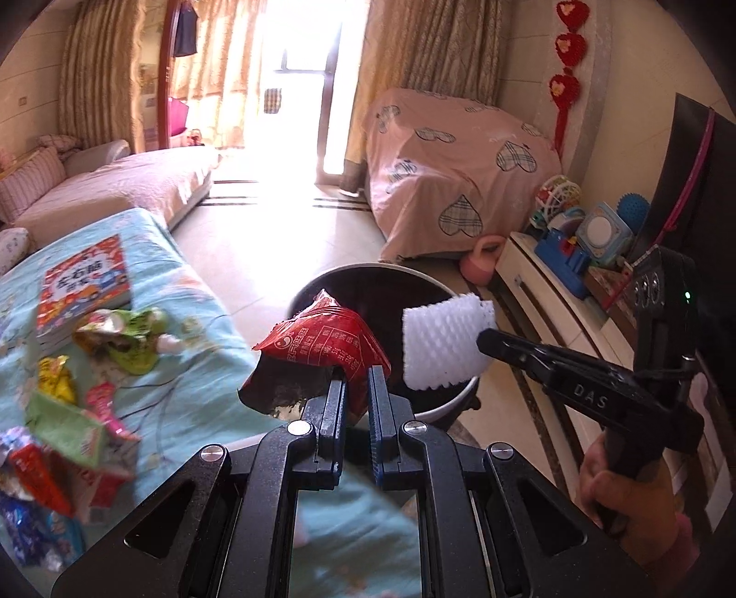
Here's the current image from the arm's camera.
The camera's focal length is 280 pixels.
How far is the spot at (x=275, y=66) from me, looking through this camera? Tell me briefly.

Estimated at 2351 millimetres.

So is the spot at (x=332, y=377) further from the camera than 53 millimetres, would you say? Return a boolean.

true

Range to the spot at (x=438, y=358)? Tell me briefly.

About 181 millimetres.

What's the camera depth reading for the spot at (x=390, y=254)? Tell me briefly.

Approximately 1165 millimetres.

Tell me how far into the scene the spot at (x=415, y=221) sits, measured from the camera. Answer in a sentence.

I'd say 1090 millimetres.

How far off is the spot at (x=223, y=168) from whoever took this picture? Answer in a sentence.

It's roughly 2294 millimetres from the lens.

